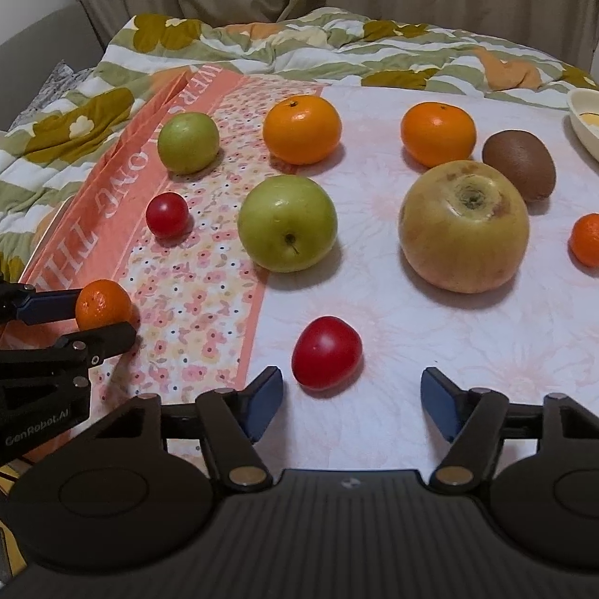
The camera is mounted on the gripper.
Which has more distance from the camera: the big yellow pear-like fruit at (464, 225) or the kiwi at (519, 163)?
The kiwi
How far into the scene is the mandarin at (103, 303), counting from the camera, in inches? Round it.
6in
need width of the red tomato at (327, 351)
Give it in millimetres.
32mm
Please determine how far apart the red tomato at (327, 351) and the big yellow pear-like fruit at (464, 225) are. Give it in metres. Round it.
0.08m
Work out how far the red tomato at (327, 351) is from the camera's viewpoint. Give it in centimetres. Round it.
15cm
